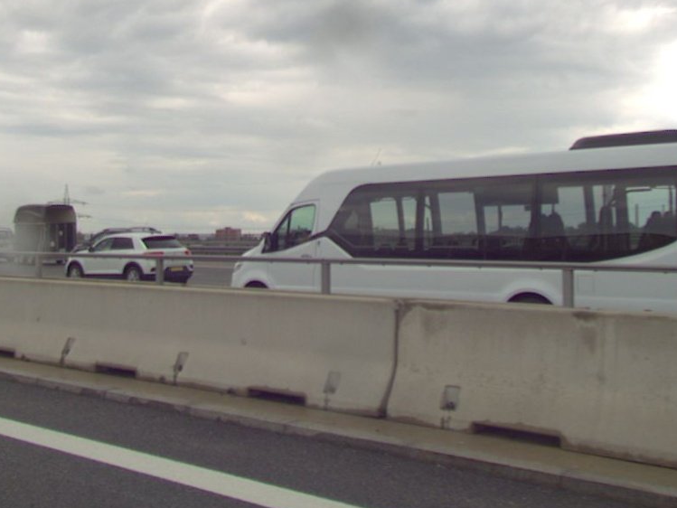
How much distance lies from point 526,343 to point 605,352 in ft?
1.66

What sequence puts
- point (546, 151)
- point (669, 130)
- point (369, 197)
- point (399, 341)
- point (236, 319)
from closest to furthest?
1. point (399, 341)
2. point (236, 319)
3. point (669, 130)
4. point (546, 151)
5. point (369, 197)

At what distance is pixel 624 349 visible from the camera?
5617mm

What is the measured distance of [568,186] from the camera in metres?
14.0

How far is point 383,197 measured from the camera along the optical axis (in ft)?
48.8

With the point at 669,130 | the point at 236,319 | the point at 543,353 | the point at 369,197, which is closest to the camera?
the point at 543,353

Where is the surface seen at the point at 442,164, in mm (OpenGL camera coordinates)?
(1507, 1308, -13533)

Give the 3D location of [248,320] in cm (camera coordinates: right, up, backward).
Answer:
(-76, -53, -743)

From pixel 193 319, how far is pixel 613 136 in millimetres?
6775

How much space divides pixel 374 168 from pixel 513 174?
2.38m

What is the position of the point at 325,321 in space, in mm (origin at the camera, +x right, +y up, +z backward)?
(-113, -498, -6951)

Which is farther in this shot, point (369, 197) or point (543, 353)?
point (369, 197)

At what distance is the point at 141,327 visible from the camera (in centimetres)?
822

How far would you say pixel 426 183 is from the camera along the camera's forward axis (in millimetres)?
13641

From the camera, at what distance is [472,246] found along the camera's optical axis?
1327cm

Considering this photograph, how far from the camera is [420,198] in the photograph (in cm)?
1559

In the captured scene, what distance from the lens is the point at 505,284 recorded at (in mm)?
12732

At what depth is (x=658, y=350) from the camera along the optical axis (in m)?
5.50

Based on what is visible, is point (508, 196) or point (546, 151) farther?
point (508, 196)

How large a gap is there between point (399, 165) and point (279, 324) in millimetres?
7157

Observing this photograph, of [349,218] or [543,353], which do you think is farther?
[349,218]

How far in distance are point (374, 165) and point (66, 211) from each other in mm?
28798

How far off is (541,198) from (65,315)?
8103mm
